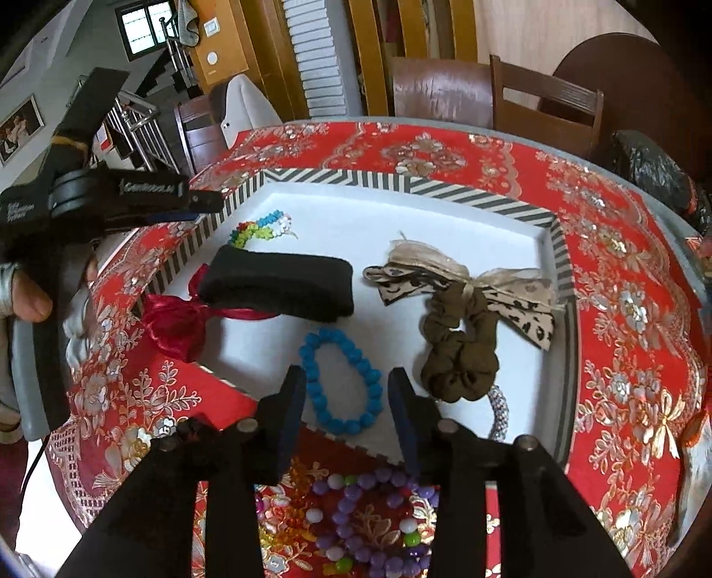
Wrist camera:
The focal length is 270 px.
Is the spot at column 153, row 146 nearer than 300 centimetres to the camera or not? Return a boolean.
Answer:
true
